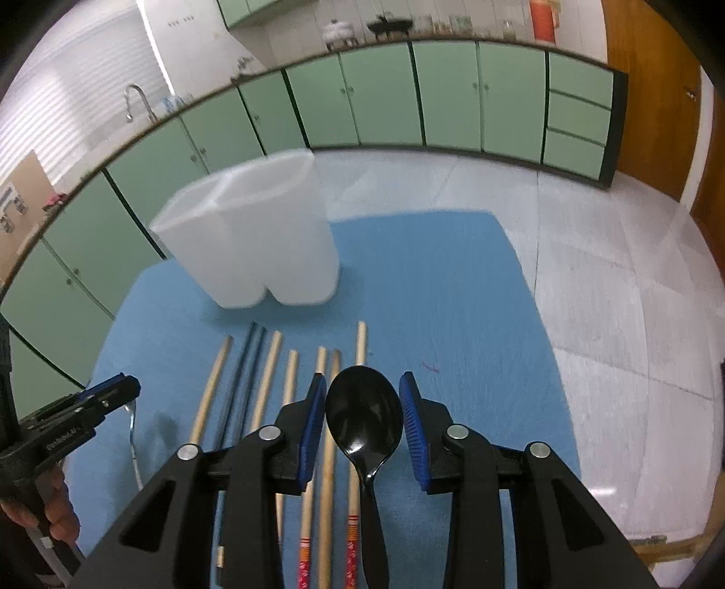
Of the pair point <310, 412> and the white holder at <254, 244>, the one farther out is the white holder at <254, 244>.
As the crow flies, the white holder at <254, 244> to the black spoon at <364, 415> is 15.3cm.
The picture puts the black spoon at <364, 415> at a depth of 10.7cm.
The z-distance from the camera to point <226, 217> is 17.3cm.
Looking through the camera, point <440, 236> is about 28.5cm away.
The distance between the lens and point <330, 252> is 23.8cm.
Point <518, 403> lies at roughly 16.6cm from the camera.
